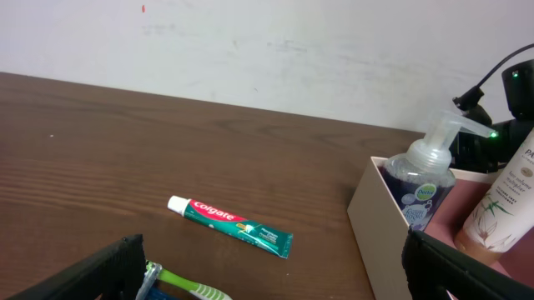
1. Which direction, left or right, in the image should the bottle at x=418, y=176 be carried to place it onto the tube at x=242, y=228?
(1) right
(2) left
(2) left
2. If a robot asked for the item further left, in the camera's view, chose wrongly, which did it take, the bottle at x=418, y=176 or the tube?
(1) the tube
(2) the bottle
(2) the bottle
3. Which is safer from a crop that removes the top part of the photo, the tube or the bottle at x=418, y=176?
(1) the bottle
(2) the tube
(2) the tube
